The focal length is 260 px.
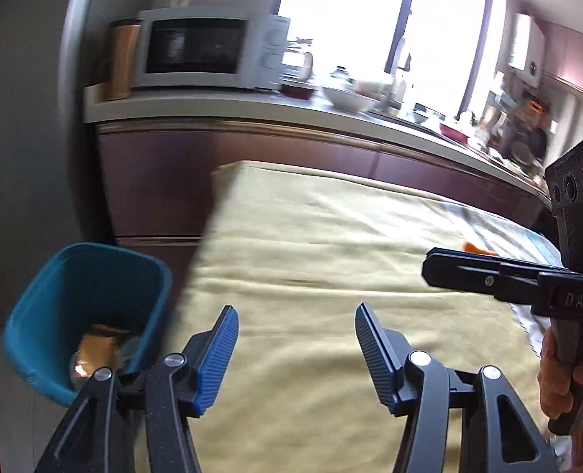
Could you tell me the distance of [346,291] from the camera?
8.59 inches

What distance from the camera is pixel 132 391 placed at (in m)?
0.062

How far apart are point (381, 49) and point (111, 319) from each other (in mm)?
1526

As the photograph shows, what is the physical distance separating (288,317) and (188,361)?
0.116 m

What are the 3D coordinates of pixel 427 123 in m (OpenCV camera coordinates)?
(0.741, -0.624, 1.171)

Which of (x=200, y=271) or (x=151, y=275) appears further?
(x=151, y=275)

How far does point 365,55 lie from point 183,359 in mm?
1433

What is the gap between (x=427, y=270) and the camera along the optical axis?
4.99 inches

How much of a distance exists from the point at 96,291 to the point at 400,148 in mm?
772

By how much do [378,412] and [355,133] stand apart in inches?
24.10

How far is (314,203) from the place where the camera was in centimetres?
33.2

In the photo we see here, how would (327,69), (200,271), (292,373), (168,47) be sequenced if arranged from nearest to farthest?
1. (292,373)
2. (200,271)
3. (168,47)
4. (327,69)

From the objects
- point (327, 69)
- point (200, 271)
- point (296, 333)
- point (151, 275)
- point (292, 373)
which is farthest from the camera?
point (327, 69)

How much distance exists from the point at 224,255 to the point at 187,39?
65.5cm

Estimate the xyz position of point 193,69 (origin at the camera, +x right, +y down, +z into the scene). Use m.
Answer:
(-0.267, -0.458, 0.559)

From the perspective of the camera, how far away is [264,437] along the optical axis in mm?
111

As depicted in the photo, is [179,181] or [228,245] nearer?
[228,245]

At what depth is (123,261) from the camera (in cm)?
26.9

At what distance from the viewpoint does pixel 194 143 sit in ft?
1.699

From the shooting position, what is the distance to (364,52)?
1.028m

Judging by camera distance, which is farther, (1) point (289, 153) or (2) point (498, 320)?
(1) point (289, 153)

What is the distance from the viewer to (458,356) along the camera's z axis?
174mm

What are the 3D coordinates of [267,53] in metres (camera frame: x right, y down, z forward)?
(-0.069, -0.519, 0.591)
